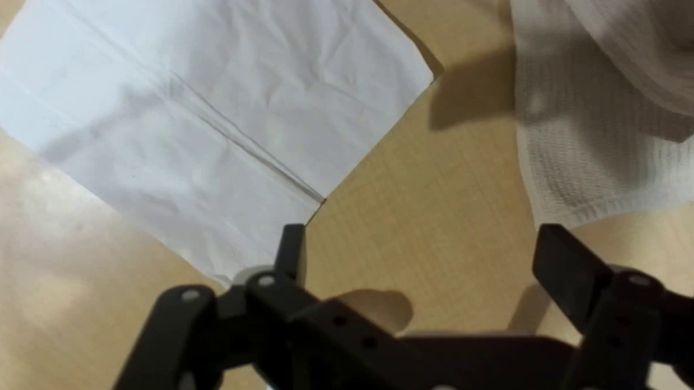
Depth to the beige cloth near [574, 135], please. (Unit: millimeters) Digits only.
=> 275
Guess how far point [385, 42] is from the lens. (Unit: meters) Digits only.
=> 0.258
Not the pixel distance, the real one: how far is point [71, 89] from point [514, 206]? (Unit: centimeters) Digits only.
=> 29.0
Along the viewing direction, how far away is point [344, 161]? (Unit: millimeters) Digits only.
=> 277
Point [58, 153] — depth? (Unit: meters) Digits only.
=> 0.262
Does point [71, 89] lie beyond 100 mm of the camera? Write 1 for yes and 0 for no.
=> 1
